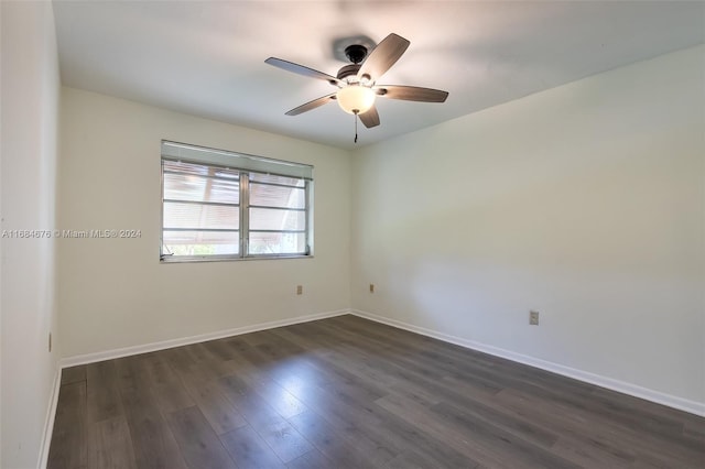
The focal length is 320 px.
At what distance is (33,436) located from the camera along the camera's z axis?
139 cm

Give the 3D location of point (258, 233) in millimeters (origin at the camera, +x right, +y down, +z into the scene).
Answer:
(-1169, -7, 4008)

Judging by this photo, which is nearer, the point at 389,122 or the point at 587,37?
the point at 587,37

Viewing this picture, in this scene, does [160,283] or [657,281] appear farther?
[160,283]

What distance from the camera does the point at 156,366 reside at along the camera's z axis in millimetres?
2797

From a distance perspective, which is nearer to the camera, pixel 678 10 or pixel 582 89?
pixel 678 10

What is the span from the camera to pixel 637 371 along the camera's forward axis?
92.4 inches

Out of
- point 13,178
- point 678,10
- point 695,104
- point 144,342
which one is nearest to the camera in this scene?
point 13,178

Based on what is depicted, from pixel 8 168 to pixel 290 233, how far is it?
327 cm

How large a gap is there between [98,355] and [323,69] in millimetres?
3139

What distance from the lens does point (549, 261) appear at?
110 inches

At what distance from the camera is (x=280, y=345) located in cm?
336

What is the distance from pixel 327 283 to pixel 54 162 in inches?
123

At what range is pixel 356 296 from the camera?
185 inches

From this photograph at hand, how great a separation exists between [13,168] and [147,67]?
65.9 inches

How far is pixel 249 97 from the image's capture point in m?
2.93

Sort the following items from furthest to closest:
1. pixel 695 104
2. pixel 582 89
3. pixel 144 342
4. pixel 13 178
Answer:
pixel 144 342, pixel 582 89, pixel 695 104, pixel 13 178

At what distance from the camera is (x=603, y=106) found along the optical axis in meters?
2.51

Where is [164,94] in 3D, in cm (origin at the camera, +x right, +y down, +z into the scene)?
(-168, -125, 288)

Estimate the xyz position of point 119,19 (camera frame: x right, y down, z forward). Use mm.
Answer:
(-1365, -1262, 1892)

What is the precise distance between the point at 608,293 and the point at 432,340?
168 centimetres

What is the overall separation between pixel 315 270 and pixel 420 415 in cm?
264

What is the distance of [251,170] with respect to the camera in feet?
12.8
